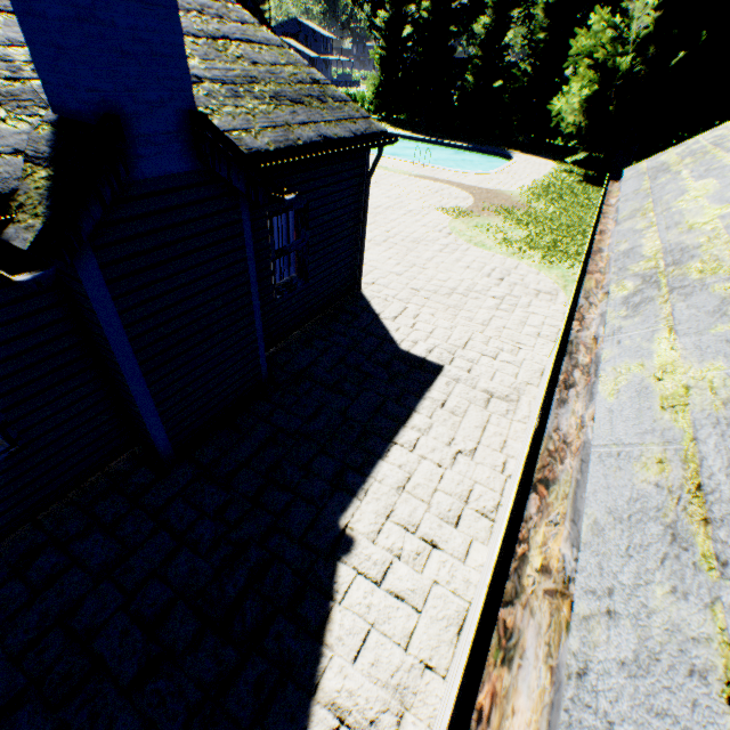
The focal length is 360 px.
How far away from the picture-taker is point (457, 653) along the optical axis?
141 inches

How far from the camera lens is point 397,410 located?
6.22m

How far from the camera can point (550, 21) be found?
28875 millimetres

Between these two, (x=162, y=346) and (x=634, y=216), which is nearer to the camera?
(x=634, y=216)

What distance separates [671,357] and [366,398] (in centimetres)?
500

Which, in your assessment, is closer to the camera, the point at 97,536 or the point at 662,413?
the point at 662,413

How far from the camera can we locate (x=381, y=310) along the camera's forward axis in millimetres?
8672

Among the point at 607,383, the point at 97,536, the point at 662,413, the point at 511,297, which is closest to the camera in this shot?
the point at 662,413

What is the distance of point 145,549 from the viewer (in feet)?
13.7

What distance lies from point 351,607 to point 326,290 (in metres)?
6.07

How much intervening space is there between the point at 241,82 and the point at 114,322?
153 inches

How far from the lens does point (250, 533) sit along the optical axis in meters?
4.43

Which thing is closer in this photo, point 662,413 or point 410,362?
point 662,413

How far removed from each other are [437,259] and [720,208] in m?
8.84

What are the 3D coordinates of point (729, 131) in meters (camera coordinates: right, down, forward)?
(4.74, -3.04, 4.75)

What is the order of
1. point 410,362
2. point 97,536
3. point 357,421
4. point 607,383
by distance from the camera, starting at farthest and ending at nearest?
point 410,362
point 357,421
point 97,536
point 607,383

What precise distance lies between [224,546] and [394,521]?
2071mm

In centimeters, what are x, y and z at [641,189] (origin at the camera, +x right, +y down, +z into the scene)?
(331, -209, 436)

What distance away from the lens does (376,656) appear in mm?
3611

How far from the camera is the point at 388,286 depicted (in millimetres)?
9633

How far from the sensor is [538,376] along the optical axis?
7.24m

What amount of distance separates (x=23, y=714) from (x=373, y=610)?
3.12 m

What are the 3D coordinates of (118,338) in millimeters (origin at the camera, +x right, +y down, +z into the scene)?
(-2529, -275, 3738)
